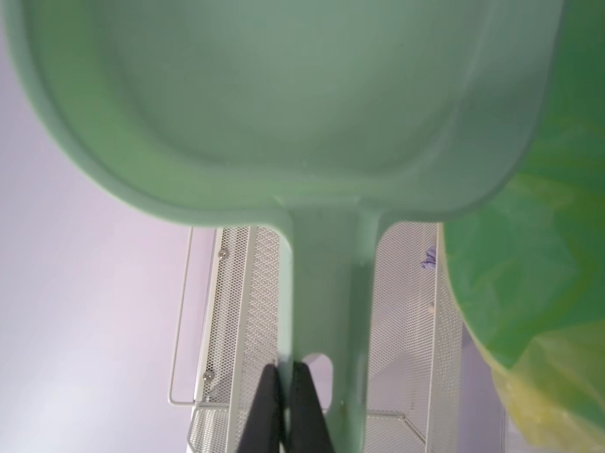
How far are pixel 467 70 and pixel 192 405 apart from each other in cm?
41.0

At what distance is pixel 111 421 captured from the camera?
36.3 cm

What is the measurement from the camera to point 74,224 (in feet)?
1.205

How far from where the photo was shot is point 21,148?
362 millimetres

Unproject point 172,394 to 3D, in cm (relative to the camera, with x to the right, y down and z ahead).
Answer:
(-16.6, 19.8, 37.0)

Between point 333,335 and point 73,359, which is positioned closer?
point 333,335

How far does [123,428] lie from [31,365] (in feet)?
0.446

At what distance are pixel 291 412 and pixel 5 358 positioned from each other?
1.542ft

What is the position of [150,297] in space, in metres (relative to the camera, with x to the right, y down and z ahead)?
(-0.199, 0.087, 0.378)

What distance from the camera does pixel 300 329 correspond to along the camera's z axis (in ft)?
0.298

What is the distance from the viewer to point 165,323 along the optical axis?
0.378m

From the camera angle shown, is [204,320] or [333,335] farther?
[204,320]

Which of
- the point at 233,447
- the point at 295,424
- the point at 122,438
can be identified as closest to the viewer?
the point at 295,424

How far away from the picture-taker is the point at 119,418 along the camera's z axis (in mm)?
364

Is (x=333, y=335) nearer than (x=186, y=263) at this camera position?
Yes

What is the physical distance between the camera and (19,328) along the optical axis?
0.354 meters

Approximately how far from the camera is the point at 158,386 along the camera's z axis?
0.372m

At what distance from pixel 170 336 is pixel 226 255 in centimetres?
12.4

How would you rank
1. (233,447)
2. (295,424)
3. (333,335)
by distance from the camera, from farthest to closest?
1. (233,447)
2. (333,335)
3. (295,424)

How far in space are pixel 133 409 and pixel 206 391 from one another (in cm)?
9.8

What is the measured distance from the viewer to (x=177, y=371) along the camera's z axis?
1.225 ft

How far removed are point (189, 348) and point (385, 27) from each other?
0.391 m

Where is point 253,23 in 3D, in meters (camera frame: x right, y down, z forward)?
(-0.014, -0.052, 0.078)
